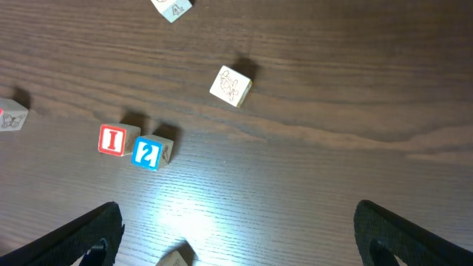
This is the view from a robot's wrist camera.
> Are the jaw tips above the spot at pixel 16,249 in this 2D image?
Yes.
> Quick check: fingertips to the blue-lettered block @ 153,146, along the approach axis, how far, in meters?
0.144 meters along the approach axis.
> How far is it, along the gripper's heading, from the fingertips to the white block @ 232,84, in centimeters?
About 15.5 centimeters, forward only.
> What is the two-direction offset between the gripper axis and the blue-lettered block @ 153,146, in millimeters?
It's 84 millimeters left and 44 millimeters down in the gripper's frame.
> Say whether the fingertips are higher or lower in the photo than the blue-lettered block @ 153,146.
The fingertips are lower in the photo.
